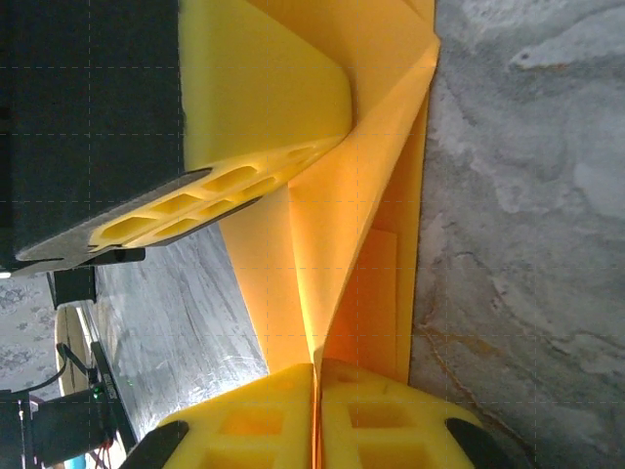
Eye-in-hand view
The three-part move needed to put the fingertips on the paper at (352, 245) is 0.8 cm to the right, 3.3 cm up and 0.7 cm forward.
